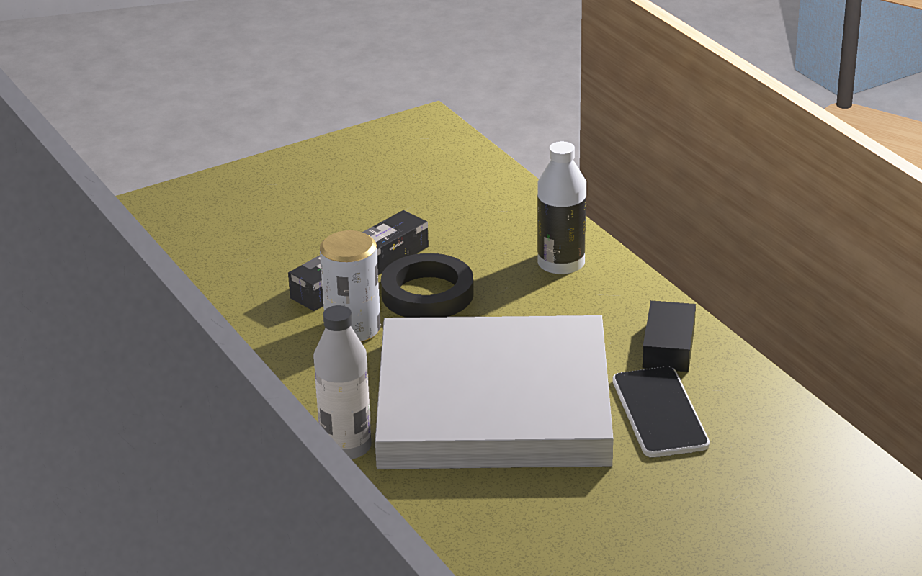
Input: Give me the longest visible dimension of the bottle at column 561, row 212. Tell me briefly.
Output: It comes to about 0.17 metres.
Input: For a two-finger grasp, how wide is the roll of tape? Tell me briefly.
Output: It's about 0.11 metres across.
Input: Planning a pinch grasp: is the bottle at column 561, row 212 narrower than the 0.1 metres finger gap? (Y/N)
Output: Y
